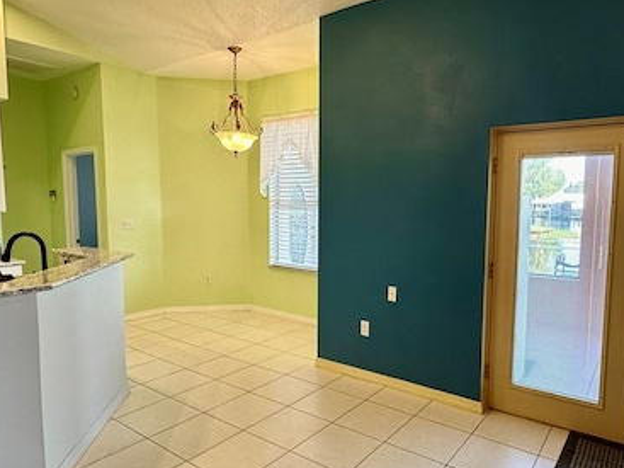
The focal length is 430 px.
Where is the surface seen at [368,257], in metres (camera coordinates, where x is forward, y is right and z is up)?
(3.67, 0.51, -0.21)

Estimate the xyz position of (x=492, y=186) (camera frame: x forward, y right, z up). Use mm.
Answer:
(2983, 1310, 338)

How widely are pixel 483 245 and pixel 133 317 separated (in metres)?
4.60

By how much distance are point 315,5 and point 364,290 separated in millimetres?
2403

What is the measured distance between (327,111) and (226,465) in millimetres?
2823

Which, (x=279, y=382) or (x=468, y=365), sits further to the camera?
(x=279, y=382)

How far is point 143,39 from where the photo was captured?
4622mm

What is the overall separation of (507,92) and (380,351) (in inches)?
88.4

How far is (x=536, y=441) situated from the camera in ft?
8.76

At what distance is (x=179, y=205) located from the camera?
239 inches

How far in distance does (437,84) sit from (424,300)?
1648mm

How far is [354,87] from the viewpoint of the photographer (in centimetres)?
367

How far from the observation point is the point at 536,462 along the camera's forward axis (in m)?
2.45

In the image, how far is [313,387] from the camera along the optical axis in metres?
3.66

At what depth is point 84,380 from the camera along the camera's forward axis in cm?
287

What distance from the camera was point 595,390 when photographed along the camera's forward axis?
265 cm

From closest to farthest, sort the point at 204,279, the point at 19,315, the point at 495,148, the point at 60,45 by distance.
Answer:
1. the point at 19,315
2. the point at 495,148
3. the point at 60,45
4. the point at 204,279

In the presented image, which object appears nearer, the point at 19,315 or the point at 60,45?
the point at 19,315

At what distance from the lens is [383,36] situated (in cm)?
346

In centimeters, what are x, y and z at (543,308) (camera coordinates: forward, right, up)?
(286, 164, -53)

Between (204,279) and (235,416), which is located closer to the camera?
(235,416)

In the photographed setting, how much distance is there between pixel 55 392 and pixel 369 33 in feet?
10.7

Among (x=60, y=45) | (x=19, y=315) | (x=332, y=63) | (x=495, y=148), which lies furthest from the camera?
(x=60, y=45)
